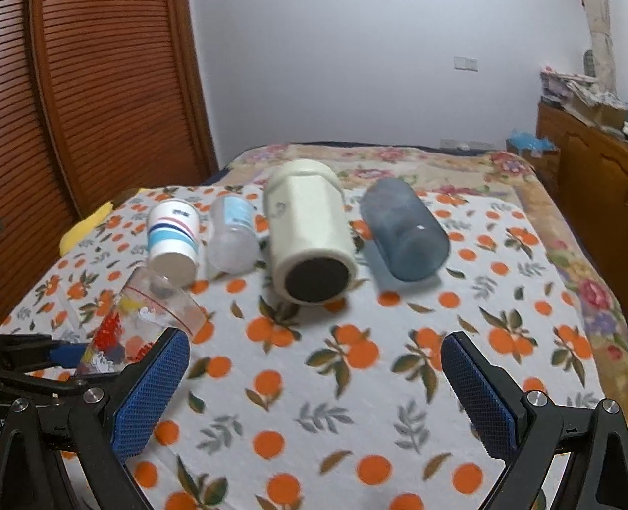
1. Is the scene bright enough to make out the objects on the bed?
Yes, it's well lit
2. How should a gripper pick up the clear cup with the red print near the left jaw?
Grip it gently around its sides so that the thin wall isn't crushed.
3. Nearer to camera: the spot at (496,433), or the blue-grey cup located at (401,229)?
the spot at (496,433)
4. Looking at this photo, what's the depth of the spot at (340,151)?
53.0 in
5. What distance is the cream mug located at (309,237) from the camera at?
9.1 in
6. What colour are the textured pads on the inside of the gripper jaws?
Blue
